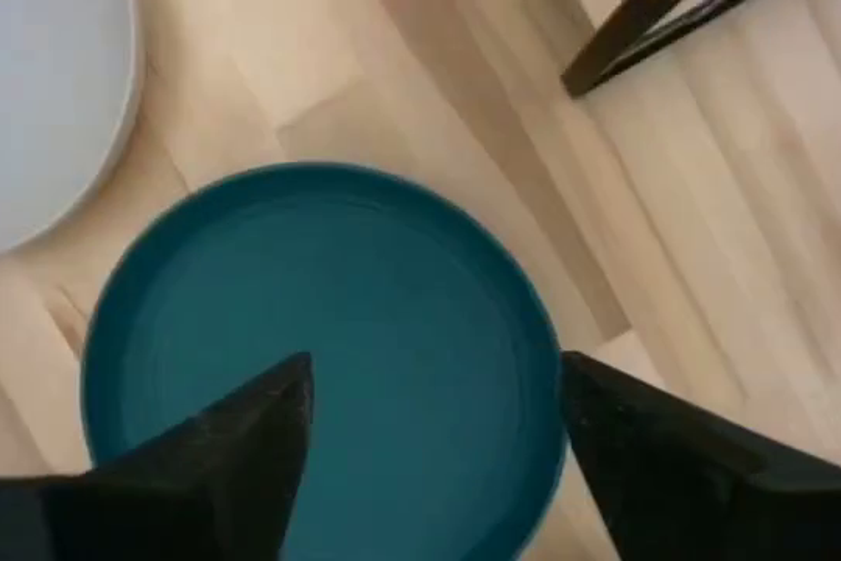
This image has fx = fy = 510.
> How far is the dark teal plate at pixel [315, 257] laterally from where the fingertips are?
Roughly 1.7 inches to the left.
> Along the gripper's pointing direction, would the dark teal plate at pixel [315, 257] lie beyond a 7 inches advance? True or false?
False.
